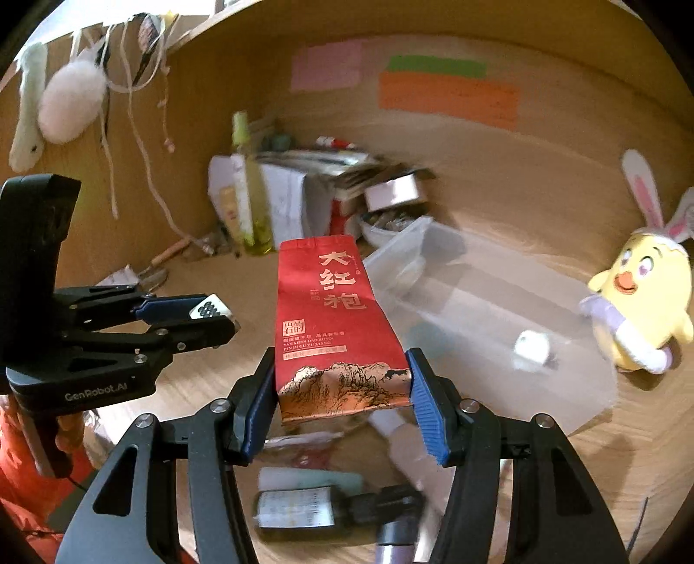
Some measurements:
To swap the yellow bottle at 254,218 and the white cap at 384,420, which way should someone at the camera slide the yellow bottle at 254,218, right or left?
Right
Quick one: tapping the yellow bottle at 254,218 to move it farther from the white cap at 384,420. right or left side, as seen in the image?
Right
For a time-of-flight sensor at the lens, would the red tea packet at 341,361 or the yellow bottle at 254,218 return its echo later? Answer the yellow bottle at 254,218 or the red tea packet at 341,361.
The yellow bottle
